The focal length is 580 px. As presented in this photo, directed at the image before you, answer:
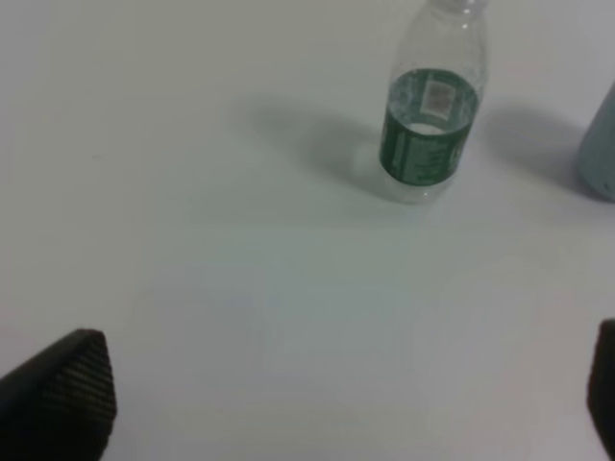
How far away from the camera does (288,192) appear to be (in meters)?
0.43

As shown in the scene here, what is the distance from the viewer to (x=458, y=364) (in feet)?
1.17

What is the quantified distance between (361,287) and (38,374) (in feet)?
0.96

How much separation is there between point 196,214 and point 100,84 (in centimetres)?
17.0

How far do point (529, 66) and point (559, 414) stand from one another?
329 millimetres

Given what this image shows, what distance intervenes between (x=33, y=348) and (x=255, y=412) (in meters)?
0.14

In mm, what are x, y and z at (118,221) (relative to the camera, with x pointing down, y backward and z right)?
(-9, -412, -137)

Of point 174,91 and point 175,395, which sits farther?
point 174,91

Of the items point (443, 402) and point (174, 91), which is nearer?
point (443, 402)

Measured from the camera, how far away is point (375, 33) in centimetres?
55.9

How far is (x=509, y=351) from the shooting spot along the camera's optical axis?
1.190ft

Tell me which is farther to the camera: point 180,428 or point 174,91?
point 174,91

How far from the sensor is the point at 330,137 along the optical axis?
472 mm

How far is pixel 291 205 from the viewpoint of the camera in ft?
1.40

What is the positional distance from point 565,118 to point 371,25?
20.1 cm

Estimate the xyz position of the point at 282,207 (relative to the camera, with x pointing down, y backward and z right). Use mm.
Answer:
(-19, -425, -23)

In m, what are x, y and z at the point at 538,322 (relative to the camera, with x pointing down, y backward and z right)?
(0.056, -0.376, 0.144)

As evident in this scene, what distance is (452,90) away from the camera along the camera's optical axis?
33.6 cm

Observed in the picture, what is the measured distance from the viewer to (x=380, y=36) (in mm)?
557

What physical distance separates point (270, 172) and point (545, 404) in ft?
0.81

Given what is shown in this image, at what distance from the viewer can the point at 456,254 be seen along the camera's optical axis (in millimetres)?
406
